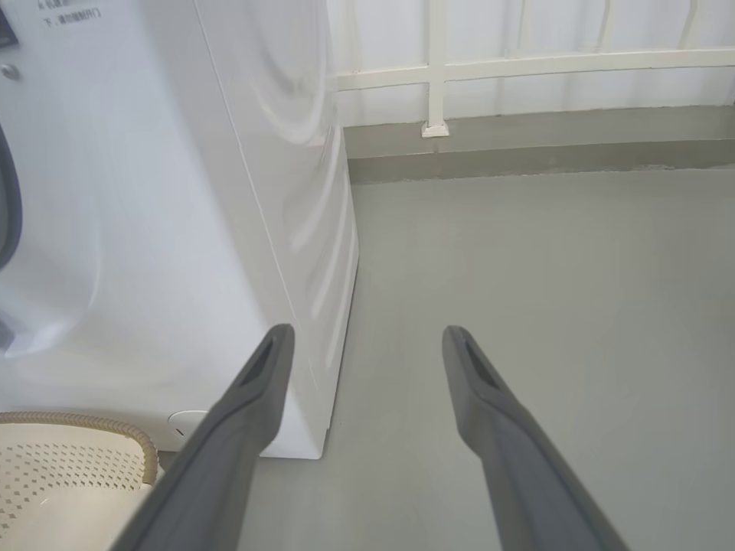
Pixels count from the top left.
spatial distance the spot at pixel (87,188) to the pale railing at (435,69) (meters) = 0.973
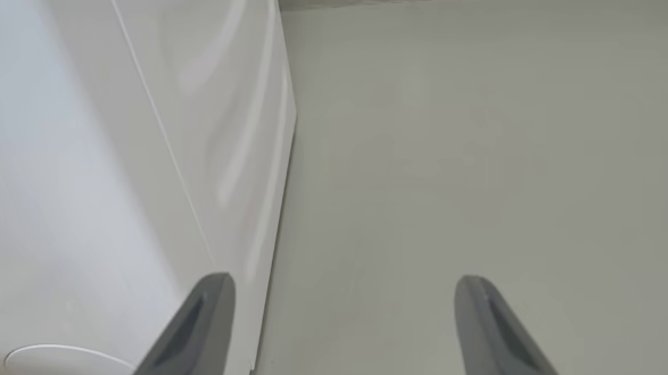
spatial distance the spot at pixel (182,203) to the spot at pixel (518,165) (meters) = 0.455
